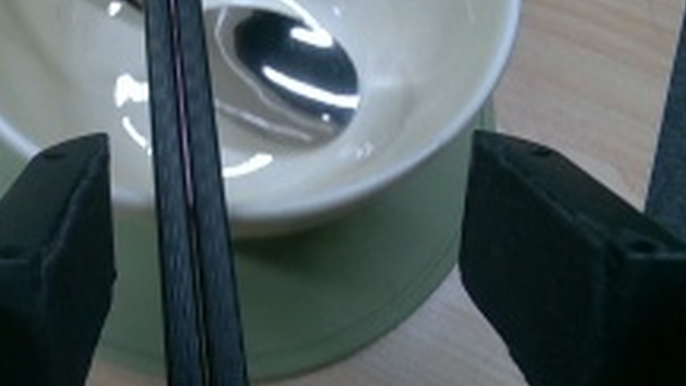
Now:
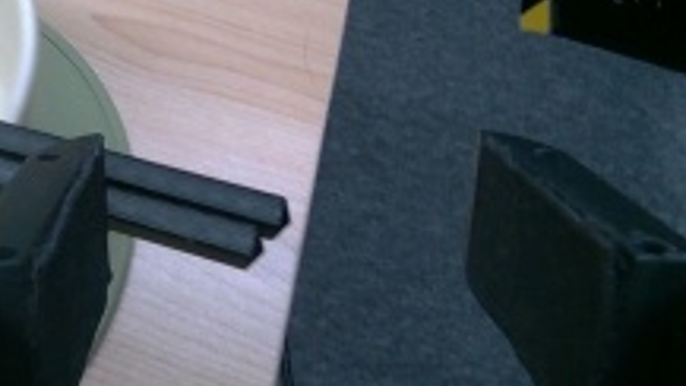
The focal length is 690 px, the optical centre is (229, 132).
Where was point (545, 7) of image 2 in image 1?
out of view
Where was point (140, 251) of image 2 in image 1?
hidden
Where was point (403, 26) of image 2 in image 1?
out of view
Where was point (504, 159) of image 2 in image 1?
on the gripper
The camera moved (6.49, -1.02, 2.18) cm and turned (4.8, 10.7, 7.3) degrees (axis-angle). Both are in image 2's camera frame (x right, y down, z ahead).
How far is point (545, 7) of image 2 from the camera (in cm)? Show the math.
Match in image 1: out of view, so can't triangulate
Depth by eye ≈ 120.3 cm
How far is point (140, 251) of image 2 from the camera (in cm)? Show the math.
Match in image 1: hidden, so can't triangulate
Depth by eye ≈ 18.6 cm
